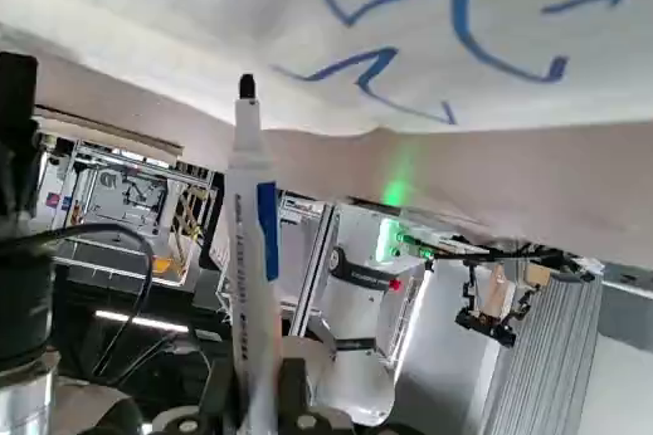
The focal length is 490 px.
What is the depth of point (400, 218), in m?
0.820
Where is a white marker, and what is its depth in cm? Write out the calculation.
Pixel: (251, 201)
Edge pixels: (231, 291), (273, 289)
Apparent size = √((273 - 231)² + (291 - 289)²) = 42 px
True size ≈ 1.1 cm
Distance = focal length · true size / apparent size = 490 · 1.1 / 42 = 12.8 cm
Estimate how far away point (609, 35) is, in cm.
8.2
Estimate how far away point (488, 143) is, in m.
0.217
